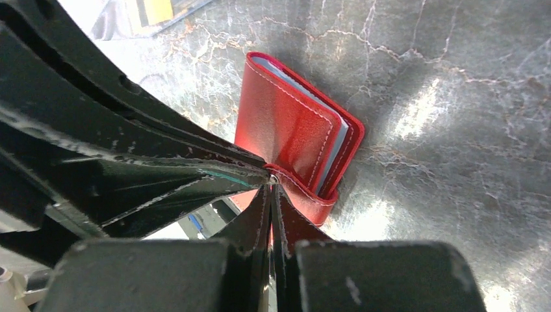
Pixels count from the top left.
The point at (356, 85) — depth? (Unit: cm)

about 12.2 cm

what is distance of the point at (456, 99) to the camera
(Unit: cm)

about 9.3 cm

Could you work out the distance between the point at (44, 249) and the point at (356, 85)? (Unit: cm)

about 14.1 cm

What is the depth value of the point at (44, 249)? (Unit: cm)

about 10.6 cm

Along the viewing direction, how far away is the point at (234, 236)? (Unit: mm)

about 79 mm

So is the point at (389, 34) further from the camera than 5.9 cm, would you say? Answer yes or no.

yes

